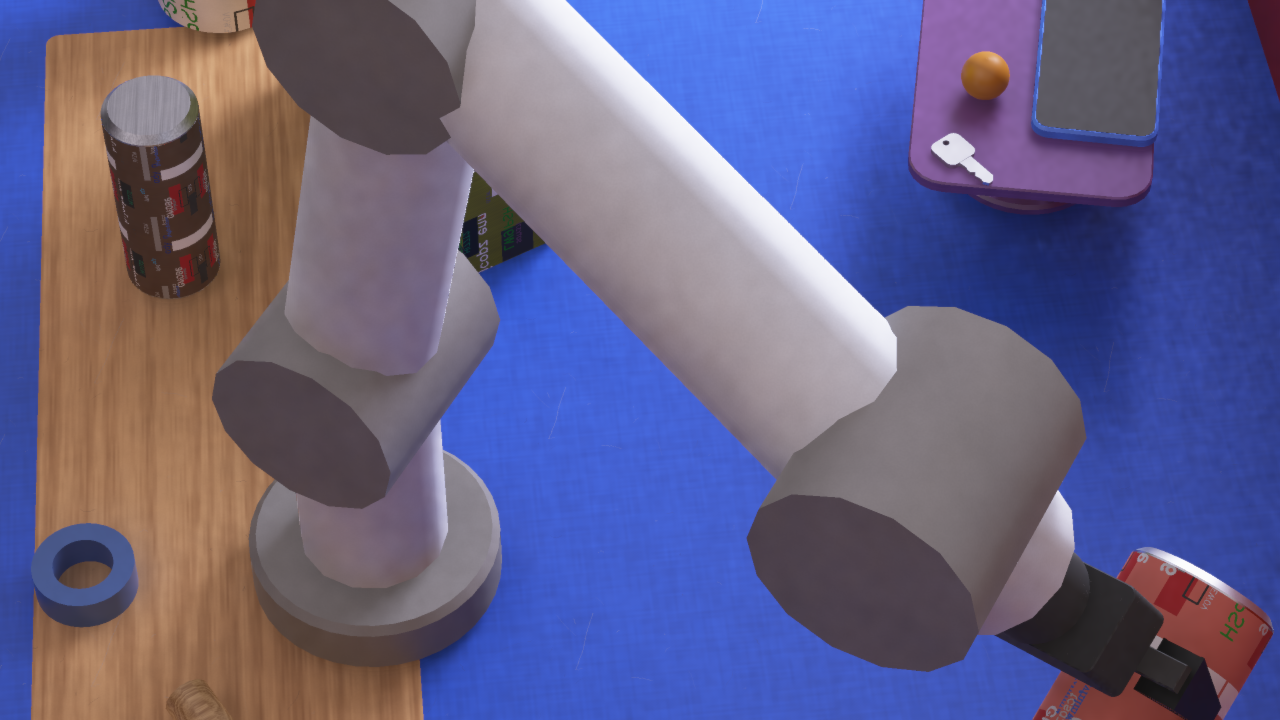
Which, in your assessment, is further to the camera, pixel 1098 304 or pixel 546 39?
pixel 1098 304

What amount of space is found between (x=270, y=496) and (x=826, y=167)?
1.340ft

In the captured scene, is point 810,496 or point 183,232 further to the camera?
point 183,232

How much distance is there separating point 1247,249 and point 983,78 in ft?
0.637

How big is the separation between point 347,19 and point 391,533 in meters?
0.399

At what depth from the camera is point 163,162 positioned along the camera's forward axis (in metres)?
1.851

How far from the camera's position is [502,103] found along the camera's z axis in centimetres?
140.3

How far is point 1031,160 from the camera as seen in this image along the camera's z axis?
1.892m

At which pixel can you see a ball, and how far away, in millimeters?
(985, 75), 1901 millimeters

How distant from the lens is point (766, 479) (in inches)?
73.16

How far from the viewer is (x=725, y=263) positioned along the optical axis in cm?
137.2

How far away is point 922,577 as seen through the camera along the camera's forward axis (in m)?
1.325

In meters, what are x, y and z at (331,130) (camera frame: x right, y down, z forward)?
(-0.132, -0.098, 1.468)

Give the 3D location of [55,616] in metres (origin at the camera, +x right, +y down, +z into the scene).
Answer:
(-0.306, 0.134, 1.794)

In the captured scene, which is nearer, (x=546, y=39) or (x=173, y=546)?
(x=546, y=39)

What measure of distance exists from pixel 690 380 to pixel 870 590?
11.6cm

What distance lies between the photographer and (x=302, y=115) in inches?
80.05

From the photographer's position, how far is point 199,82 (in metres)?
2.051
